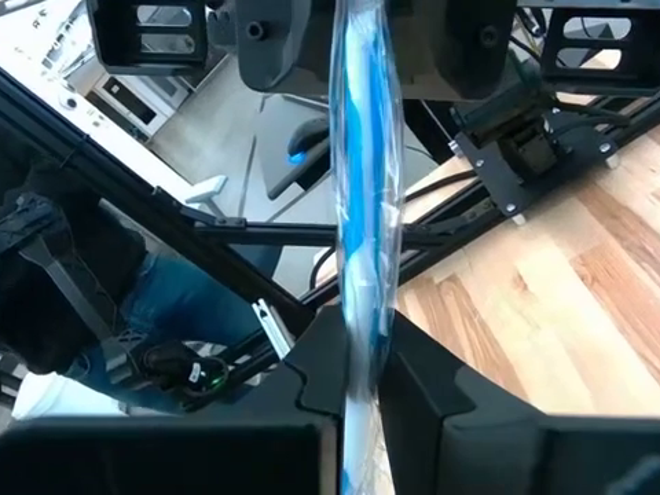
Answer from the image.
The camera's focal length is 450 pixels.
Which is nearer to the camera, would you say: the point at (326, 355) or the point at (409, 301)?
The point at (326, 355) is nearer.
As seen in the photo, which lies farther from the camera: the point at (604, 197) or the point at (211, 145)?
It's the point at (211, 145).
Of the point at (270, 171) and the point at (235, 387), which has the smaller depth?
That would be the point at (235, 387).
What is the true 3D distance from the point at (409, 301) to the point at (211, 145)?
Straight line: 393.8 cm.
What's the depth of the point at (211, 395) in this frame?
I'd say 71.2 cm.
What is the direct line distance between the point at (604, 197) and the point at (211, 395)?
Looks like 60.7 cm.
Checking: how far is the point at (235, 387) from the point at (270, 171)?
Straight line: 47.6 cm.
